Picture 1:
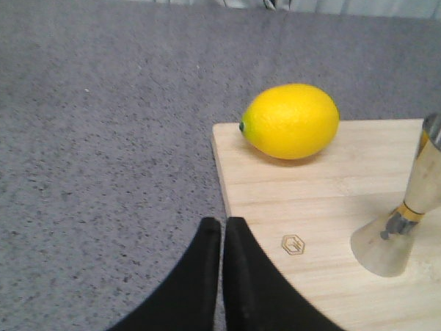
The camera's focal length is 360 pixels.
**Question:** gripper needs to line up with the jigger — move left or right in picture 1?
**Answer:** right

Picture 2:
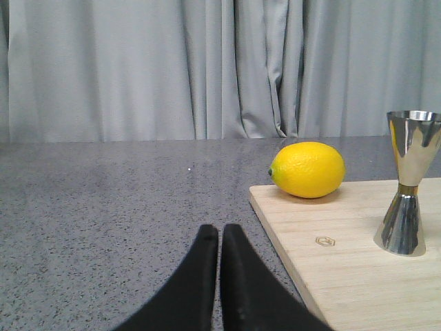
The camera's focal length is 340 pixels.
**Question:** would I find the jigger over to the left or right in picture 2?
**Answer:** right

